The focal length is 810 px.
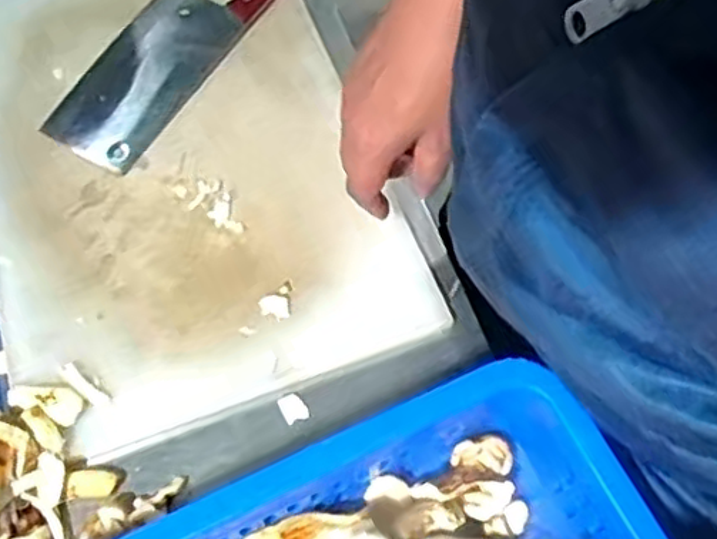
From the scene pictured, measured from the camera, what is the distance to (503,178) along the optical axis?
0.294m

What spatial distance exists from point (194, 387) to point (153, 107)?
0.250 metres

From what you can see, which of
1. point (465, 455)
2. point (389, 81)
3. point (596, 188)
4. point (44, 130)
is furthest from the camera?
point (44, 130)

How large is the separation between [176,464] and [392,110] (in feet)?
0.956

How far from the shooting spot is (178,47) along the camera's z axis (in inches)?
27.44

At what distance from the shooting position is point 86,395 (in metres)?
0.568

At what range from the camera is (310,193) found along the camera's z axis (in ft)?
2.097

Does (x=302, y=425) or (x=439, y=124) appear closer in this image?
(x=439, y=124)

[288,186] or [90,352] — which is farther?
[288,186]

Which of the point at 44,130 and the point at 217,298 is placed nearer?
the point at 217,298

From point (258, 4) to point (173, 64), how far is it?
0.097 meters

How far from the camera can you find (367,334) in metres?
0.600

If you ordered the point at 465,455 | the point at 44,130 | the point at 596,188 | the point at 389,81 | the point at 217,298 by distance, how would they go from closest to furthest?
the point at 596,188 < the point at 389,81 < the point at 465,455 < the point at 217,298 < the point at 44,130

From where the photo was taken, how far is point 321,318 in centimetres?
59.8

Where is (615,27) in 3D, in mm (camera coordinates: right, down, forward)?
(62, -58, 196)

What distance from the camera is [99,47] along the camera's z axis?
0.710 m

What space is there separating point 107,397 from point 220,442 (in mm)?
86

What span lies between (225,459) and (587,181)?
0.396m

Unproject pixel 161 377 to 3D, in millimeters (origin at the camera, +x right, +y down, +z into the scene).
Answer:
(-140, 76, 575)

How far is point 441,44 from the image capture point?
17.98 inches

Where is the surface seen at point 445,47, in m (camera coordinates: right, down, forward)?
(0.049, -0.126, 0.457)

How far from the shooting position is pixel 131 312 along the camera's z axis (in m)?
0.598

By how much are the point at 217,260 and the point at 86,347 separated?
11.5 centimetres
